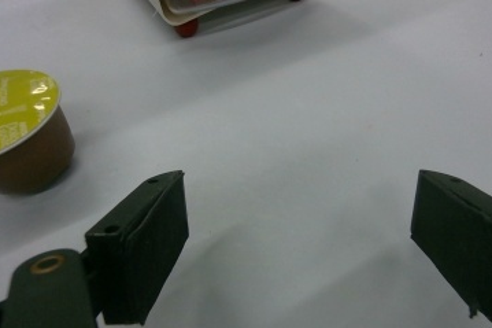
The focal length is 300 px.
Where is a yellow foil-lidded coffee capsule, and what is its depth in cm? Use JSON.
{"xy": [29, 137], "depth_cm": 10.1}
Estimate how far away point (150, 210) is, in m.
0.073
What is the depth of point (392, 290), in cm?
10.0
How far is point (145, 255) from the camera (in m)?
0.069
